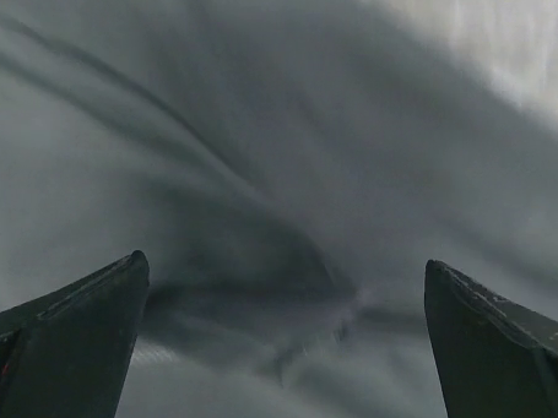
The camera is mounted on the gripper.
Query: From the camera's point of view, which is nearer: the point at (393, 286) or the point at (363, 136)?
Result: point at (363, 136)
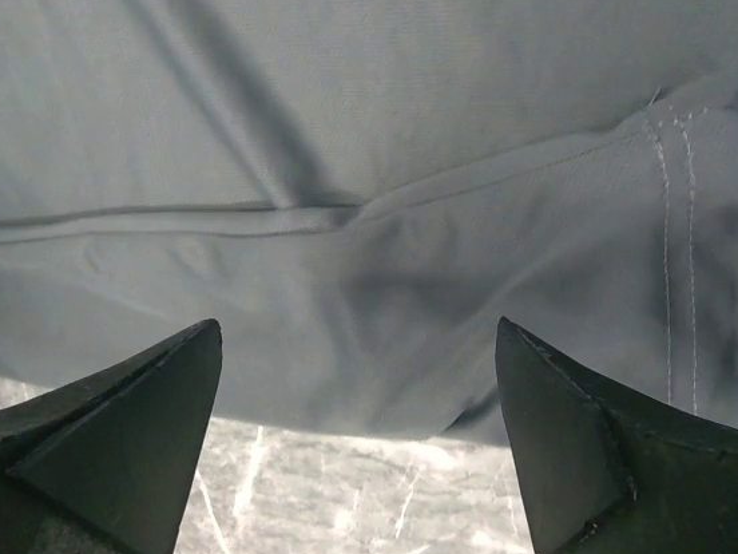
Query: From the camera's point of view, which is nearer: the point at (34, 16) or the point at (582, 60)?
Result: point at (582, 60)
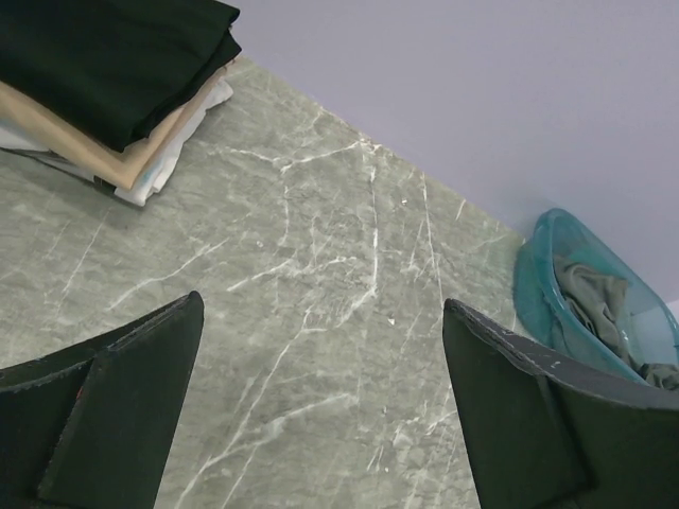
Query: From the camera's point of view, which is nearer: the point at (510, 410) or the point at (299, 198)?
Result: point at (510, 410)
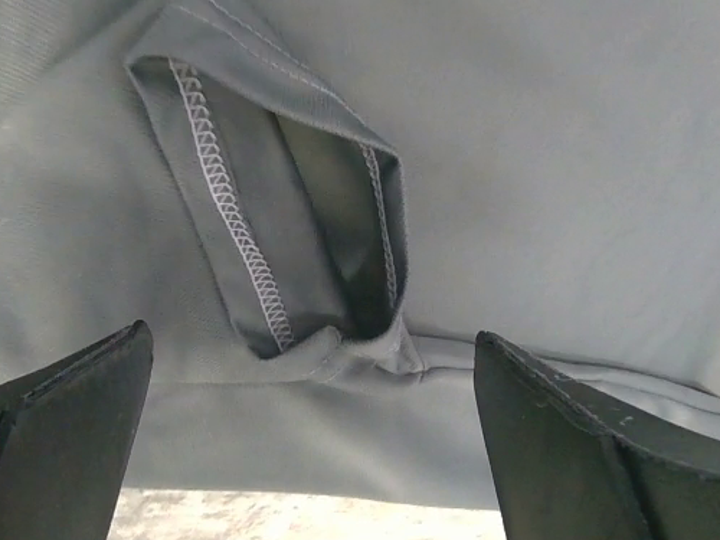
Query: From the camera's point of view, which is nearer: the point at (588, 30) or the point at (108, 340)?
Result: point at (108, 340)
